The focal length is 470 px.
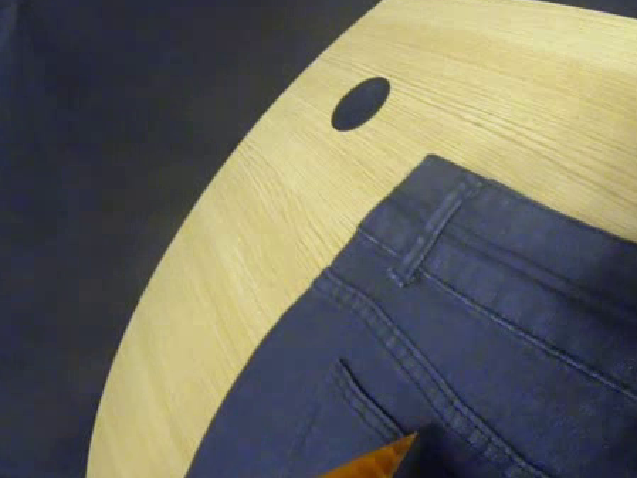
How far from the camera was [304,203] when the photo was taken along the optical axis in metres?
0.336

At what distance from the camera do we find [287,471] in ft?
0.729

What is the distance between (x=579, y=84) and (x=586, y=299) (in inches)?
5.88

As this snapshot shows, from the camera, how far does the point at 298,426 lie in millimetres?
229

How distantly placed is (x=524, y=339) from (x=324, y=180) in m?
0.208

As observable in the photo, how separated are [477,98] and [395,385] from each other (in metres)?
0.199

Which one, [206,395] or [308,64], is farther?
[308,64]

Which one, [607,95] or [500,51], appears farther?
[500,51]

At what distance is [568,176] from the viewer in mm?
190

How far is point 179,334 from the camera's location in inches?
15.95

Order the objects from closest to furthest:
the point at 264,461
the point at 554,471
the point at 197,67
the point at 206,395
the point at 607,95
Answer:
1. the point at 554,471
2. the point at 607,95
3. the point at 264,461
4. the point at 206,395
5. the point at 197,67

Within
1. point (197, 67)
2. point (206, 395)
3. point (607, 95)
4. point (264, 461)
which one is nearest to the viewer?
point (607, 95)

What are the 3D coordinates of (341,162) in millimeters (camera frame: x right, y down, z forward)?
(14, -61, 328)

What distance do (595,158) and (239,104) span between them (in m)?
0.361

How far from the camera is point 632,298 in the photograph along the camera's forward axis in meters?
0.137

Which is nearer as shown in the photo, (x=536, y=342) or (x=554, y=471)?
(x=554, y=471)

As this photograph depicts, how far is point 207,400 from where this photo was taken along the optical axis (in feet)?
1.085

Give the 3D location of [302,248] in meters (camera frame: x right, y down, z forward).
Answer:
(-0.011, 0.007, 0.311)

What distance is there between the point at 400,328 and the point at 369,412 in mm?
47

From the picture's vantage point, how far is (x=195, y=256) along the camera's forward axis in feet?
1.441

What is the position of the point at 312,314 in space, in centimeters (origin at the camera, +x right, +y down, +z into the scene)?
(-0.5, 4.7, 26.1)

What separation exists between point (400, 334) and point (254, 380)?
119 mm

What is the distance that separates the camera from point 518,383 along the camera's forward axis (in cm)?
15.5
